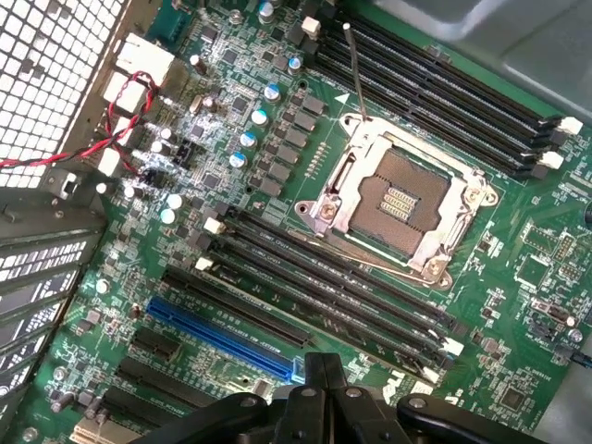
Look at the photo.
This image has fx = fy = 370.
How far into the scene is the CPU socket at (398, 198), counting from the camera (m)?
Roughly 0.211 meters
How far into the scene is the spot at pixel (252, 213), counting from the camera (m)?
Roughly 0.211 meters
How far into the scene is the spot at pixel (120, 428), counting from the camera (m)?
Roughly 0.214 meters
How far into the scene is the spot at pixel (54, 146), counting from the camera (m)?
Roughly 0.166 meters
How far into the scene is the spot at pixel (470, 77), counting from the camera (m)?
Roughly 0.204 meters
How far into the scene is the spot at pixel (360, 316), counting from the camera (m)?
Roughly 0.211 meters
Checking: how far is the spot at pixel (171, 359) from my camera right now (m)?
Roughly 0.207 meters
